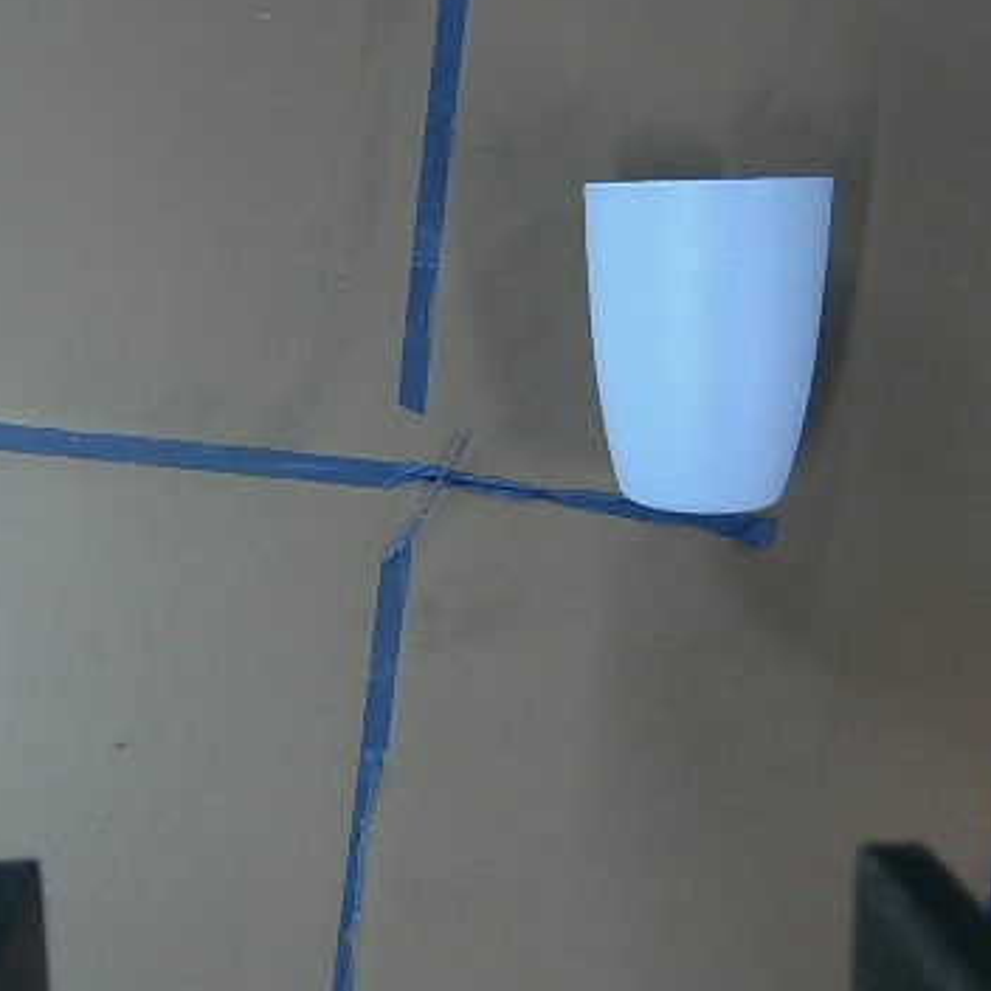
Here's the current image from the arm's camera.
What's the biggest dimension of the cup at column 705, row 266?
[a] 10.4 cm [b] 18.3 cm
[a] 10.4 cm
From this photo, how wide is the cup at column 705, row 266?
[a] 6.8 cm [b] 3.3 cm
[a] 6.8 cm
camera to the cup at column 705, row 266 distance pls
[a] 57.4 cm [b] 27.7 cm [c] 39.9 cm
[c] 39.9 cm
